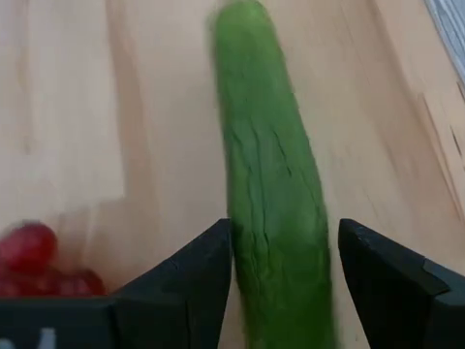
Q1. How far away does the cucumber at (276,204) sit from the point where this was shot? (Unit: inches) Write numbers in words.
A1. four inches

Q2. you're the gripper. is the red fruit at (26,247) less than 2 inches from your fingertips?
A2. no

